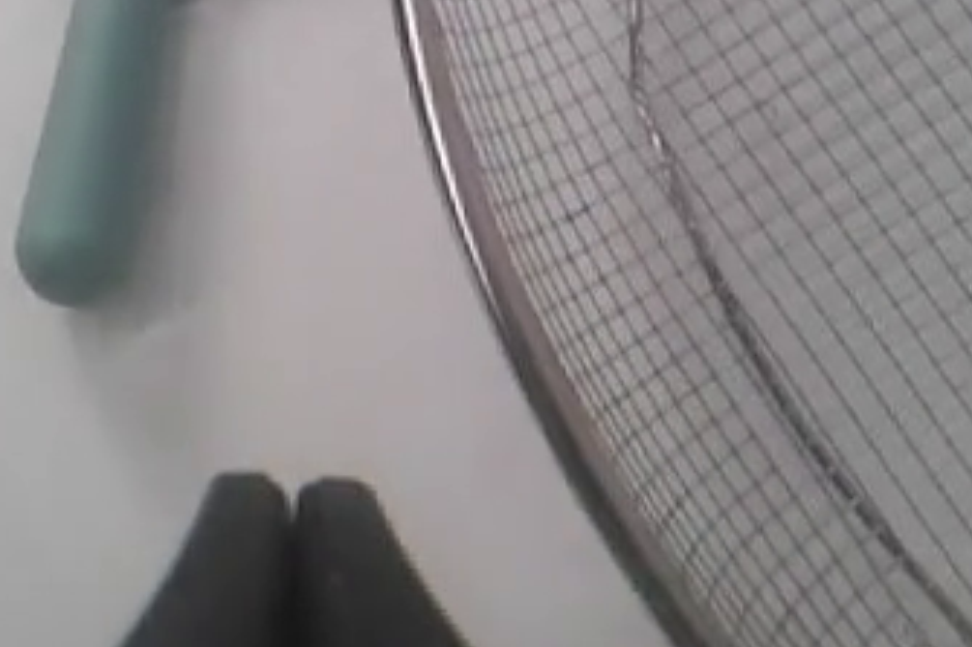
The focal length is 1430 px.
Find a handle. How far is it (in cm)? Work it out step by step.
Location: (73, 250)
Edges: (62, 58), (161, 80)
Size in pixels = sqrt((161 - 62)^2 + (80 - 58)^2) = 101 px
Physical size ≈ 2.1 cm
Distance = focal length * physical size / size in pixels = 1430 * 2.1 / 101 = 29.7 cm
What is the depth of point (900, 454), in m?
0.27
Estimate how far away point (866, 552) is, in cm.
26.8
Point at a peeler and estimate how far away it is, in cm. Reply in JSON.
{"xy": [88, 195], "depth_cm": 28.2}
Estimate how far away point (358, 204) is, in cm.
29.4
